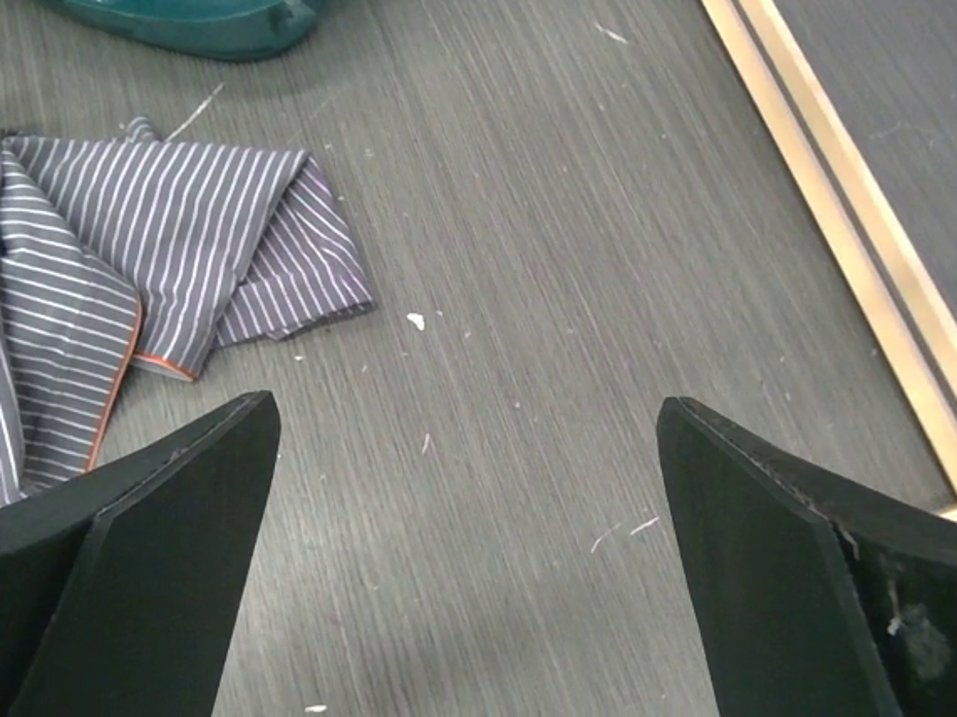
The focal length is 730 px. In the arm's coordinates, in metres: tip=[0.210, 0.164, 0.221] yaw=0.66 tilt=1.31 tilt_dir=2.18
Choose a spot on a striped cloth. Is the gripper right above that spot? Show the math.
Striped cloth: at (79, 257)
Going straight down, the gripper lands at: (393, 546)
Error right in the picture ≈ -0.146 m
Error up in the picture ≈ 0.113 m
Picture right, in the arm's axes = (cos(yaw), sin(yaw)) = (cos(0.66), sin(0.66)) = (0.790, 0.613)
Picture up, in the arm's axes = (-sin(yaw), cos(yaw)) = (-0.613, 0.790)
Move = error right × picture right + error up × picture up = -0.146 × (0.790, 0.613) + 0.113 × (-0.613, 0.790) = (-0.185, 0.000) m
Goal = tip + move = (0.210, 0.164) + (-0.185, 0.000) = (0.025, 0.164) m
Length of the move = √((-0.185)² + 0.000²) = 0.185 m
Lined up (within 0.02 m)? 0.185 ≥ 0.02, so no
